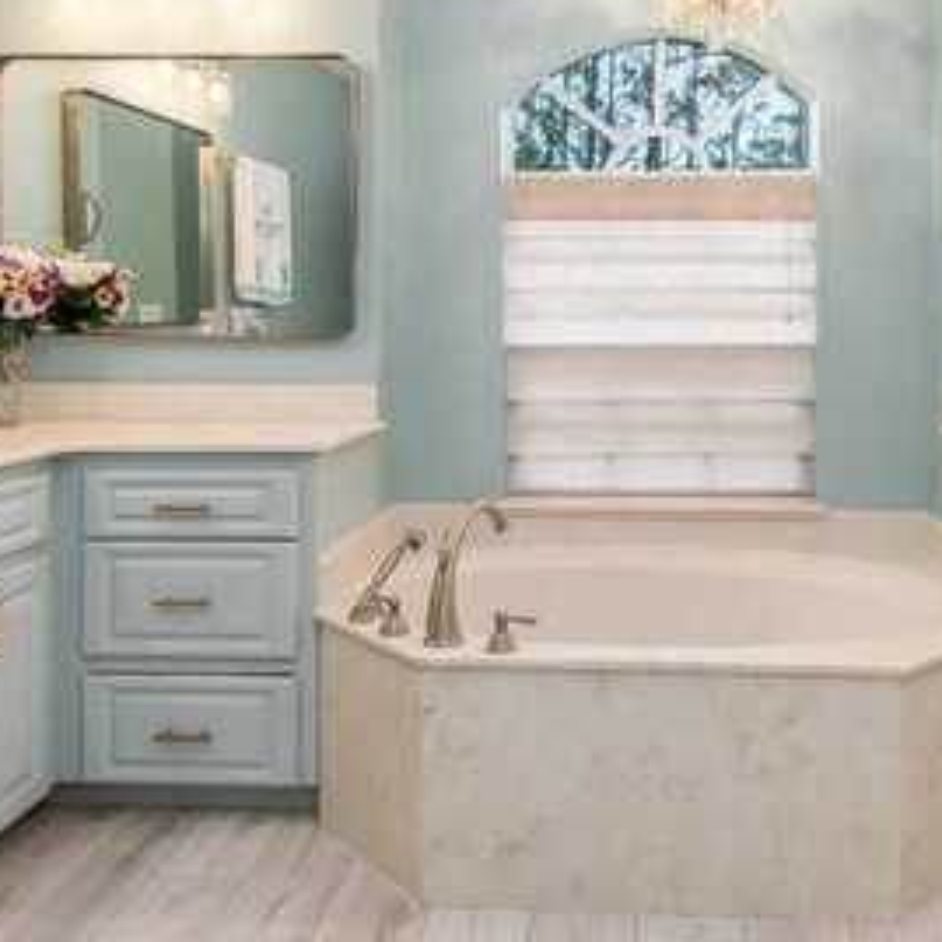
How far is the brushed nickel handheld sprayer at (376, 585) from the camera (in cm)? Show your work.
Endpoints: (419, 528), (361, 624)
Real size ≈ 25.6 cm
Size in pixels = √((419 − 361)² + (624 − 528)²) = 112 px
Focal length ≈ 1150 px
Distance = focal length × real size / size in pixels = 1150 × 25.6 / 112 = 262.9 cm
